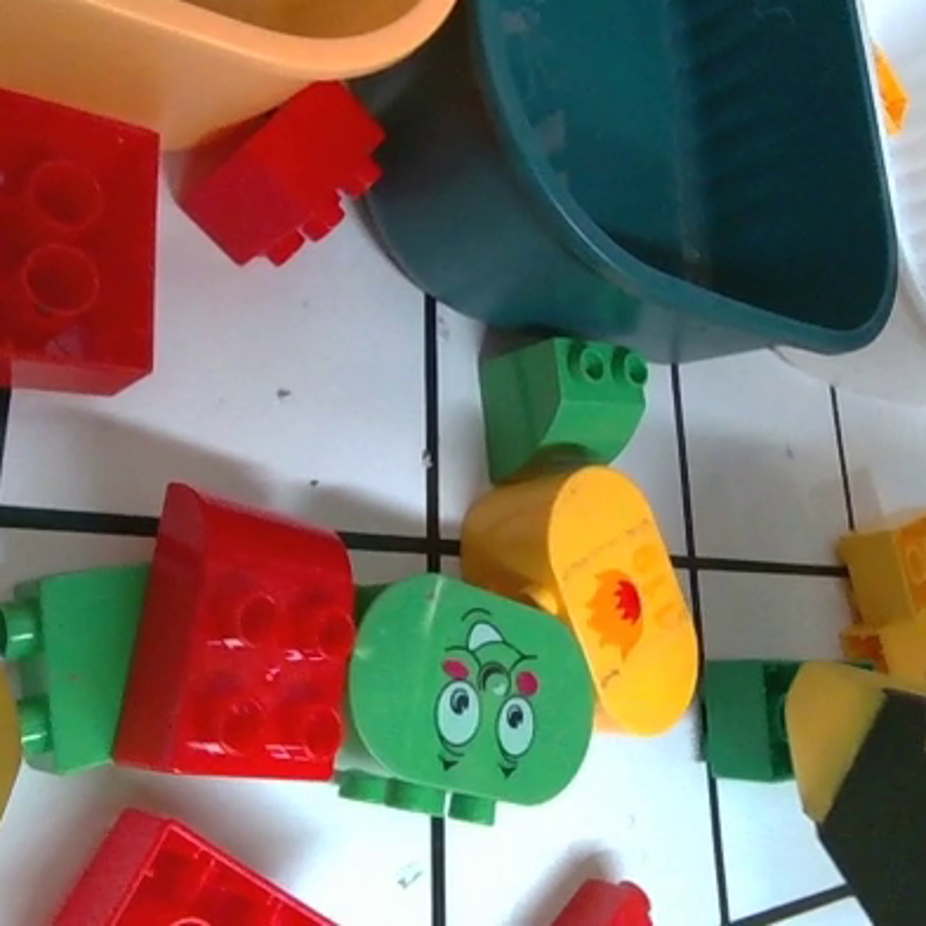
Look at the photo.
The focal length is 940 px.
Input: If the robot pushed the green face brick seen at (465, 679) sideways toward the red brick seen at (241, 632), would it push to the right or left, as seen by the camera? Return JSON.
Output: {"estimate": "left"}
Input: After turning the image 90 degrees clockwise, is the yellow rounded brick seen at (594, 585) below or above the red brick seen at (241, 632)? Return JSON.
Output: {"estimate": "below"}
